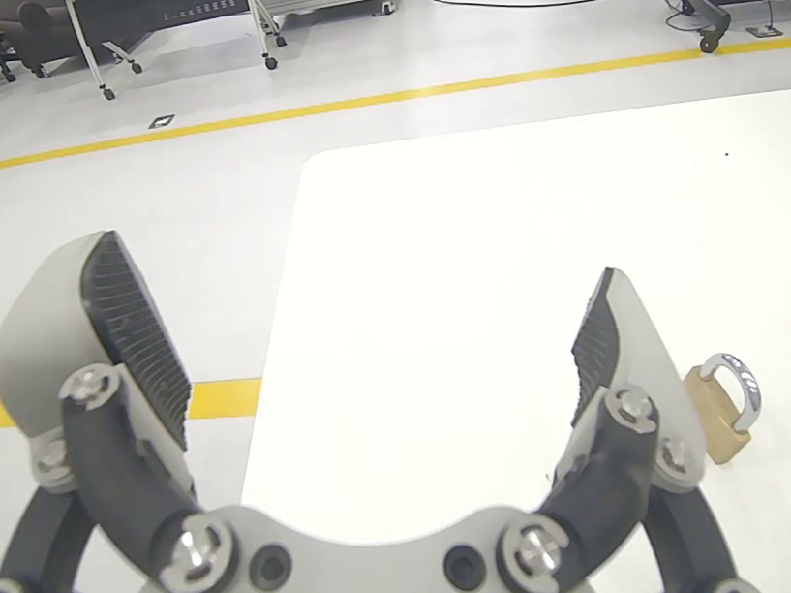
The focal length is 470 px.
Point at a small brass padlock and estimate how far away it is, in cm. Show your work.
Pixel: (718, 408)
Opposite edges: (711, 356), (743, 447)
Span in the image = √((743 - 711)² + (447 - 356)²) = 96 px
Actual span ≈ 5.0 cm
Depth = focal length × actual span / span in the image = 470 × 5.0 / 96 = 24.5 cm
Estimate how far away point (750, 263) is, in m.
0.33
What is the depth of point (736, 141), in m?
0.43
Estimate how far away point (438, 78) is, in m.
2.18
